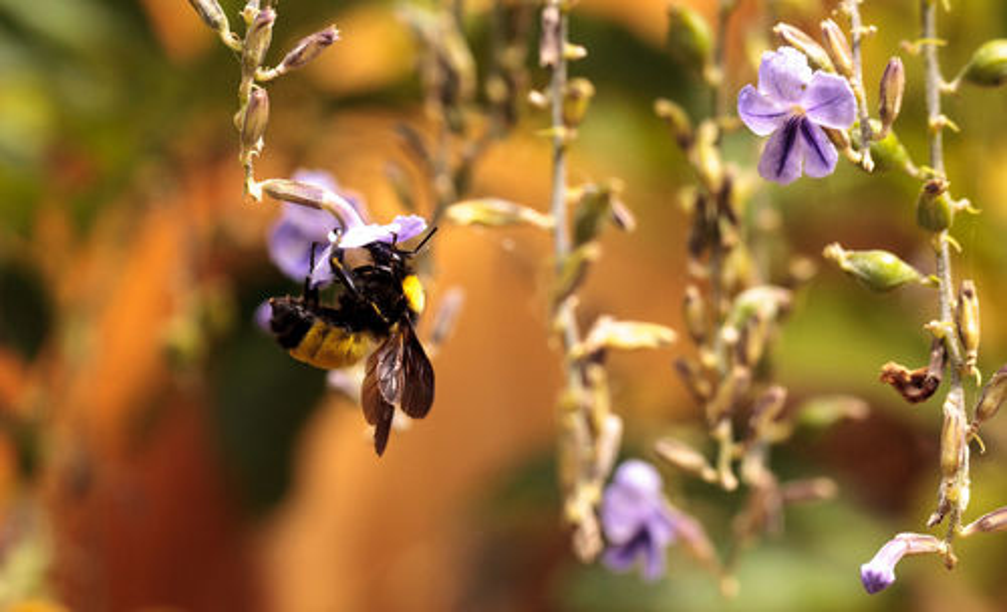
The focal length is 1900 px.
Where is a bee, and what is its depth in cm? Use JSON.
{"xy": [365, 331], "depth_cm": 20.0}
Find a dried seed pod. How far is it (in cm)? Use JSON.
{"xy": [494, 214], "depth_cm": 20.6}
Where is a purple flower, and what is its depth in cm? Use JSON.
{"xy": [796, 115], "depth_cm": 17.6}
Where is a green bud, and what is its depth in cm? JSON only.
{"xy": [873, 268], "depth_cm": 17.9}
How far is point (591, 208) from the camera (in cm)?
20.4
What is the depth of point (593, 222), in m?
0.20
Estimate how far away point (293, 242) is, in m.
0.22
